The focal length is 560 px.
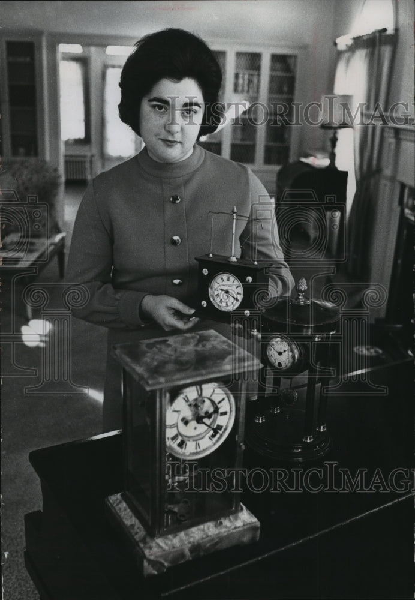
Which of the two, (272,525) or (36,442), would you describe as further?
(36,442)

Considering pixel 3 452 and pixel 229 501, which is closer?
pixel 229 501

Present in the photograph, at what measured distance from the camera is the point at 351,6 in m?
1.49

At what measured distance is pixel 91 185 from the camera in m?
1.23

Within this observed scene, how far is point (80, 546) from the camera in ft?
3.46

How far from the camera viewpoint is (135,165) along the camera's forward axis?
4.03 feet

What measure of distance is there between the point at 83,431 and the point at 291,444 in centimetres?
90

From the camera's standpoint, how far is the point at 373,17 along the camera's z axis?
150 centimetres

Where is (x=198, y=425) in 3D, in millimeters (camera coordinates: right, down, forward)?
(-14, 209, 936)

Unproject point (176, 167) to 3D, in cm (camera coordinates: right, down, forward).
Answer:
(-7, -29, 122)

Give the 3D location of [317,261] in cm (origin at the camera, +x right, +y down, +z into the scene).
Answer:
(33, -12, 171)

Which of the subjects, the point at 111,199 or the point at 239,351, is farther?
the point at 111,199

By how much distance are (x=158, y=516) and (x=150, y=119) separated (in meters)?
0.75

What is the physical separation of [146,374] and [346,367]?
1.58 meters

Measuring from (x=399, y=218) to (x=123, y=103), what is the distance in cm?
196

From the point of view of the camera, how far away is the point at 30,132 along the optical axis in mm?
1704

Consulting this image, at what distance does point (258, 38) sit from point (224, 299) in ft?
2.37

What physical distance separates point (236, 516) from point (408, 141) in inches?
78.7

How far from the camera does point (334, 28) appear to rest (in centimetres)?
151

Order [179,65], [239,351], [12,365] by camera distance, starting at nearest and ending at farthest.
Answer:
[239,351] → [179,65] → [12,365]

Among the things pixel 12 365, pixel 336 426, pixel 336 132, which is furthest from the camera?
pixel 12 365

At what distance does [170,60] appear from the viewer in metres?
1.10

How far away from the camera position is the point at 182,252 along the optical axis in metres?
1.25
